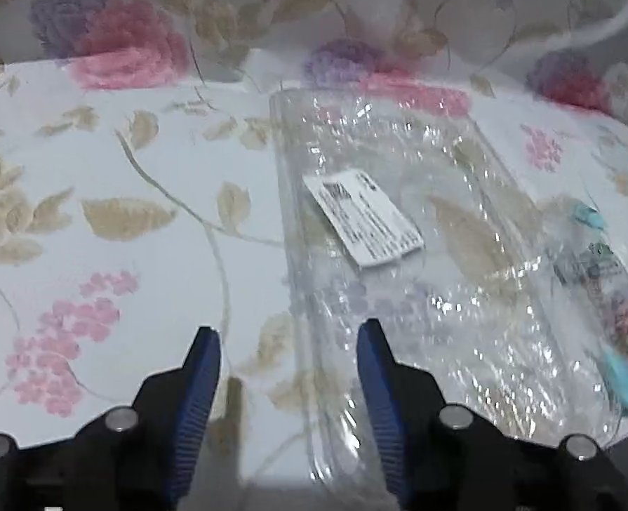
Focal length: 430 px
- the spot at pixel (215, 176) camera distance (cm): 23.3
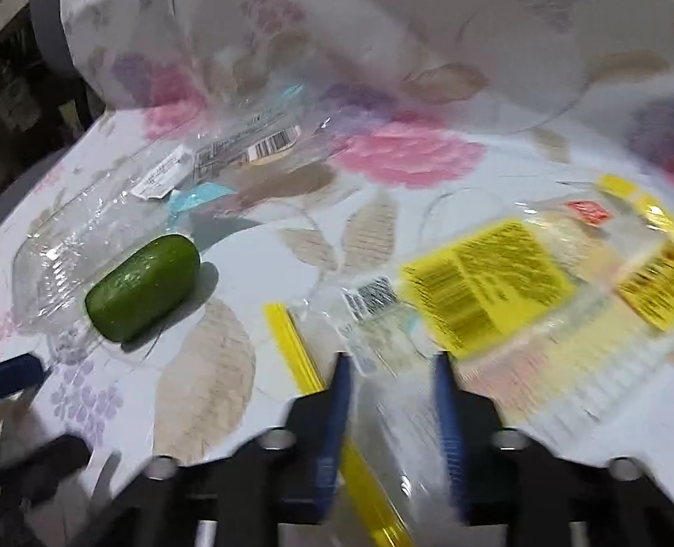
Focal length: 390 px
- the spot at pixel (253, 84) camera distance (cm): 29.7
